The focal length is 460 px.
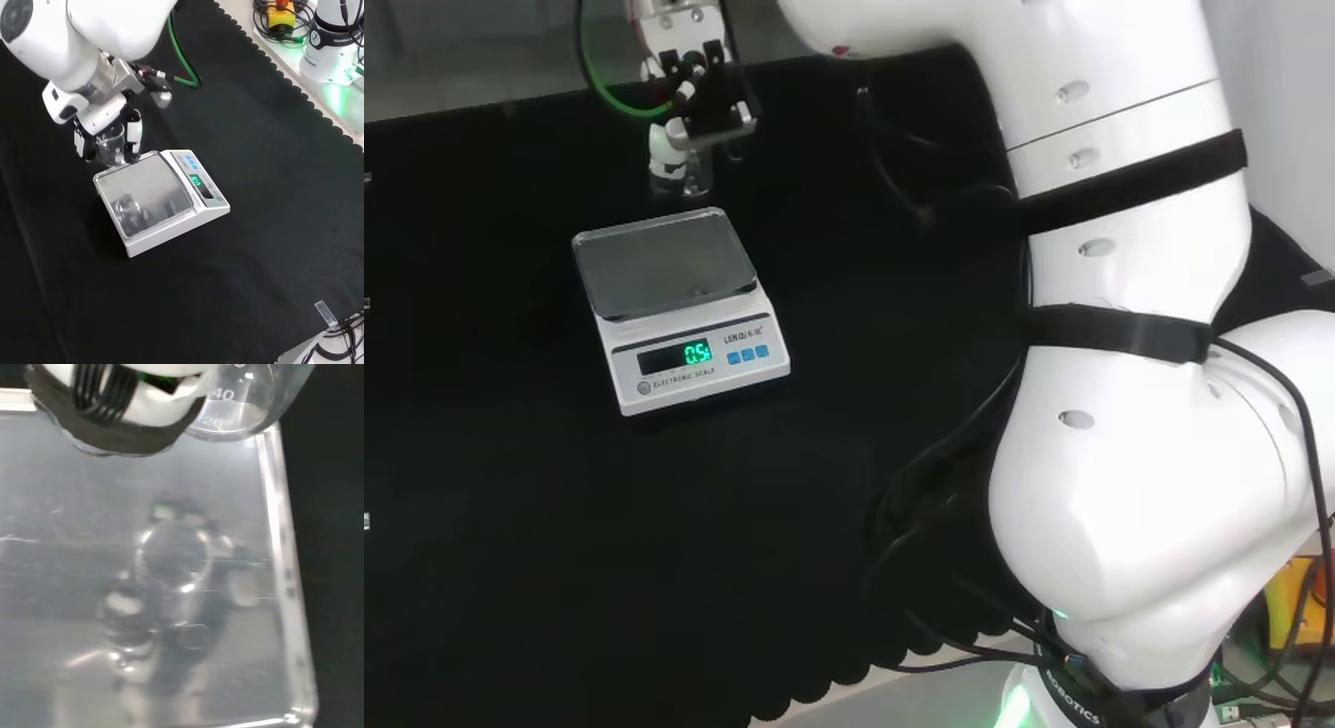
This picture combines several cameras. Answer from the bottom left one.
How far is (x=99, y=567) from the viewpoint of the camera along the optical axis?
206mm

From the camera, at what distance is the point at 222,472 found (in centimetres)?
23.1

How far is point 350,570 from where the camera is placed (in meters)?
0.218

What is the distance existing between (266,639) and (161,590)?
1.97 inches

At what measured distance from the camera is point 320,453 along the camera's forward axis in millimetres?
240

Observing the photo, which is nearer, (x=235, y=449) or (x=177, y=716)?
(x=177, y=716)

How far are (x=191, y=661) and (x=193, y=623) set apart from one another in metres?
0.016

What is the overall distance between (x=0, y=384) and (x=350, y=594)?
0.653 ft

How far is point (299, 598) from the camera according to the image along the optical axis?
0.211m

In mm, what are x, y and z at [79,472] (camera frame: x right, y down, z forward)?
(-49, -36, 222)

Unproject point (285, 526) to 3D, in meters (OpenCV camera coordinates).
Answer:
(0.049, -0.009, 0.223)

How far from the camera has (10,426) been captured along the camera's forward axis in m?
0.227

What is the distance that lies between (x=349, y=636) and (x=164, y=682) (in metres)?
0.084

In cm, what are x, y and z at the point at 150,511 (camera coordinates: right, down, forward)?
(-1.5, -1.6, 21.9)

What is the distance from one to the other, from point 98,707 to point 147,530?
0.261ft

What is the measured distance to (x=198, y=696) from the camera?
19.0 centimetres

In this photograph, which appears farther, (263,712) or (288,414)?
(288,414)

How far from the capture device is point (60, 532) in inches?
8.27

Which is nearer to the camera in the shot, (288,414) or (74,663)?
(74,663)

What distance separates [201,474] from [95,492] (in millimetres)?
53

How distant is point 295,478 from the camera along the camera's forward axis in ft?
0.767
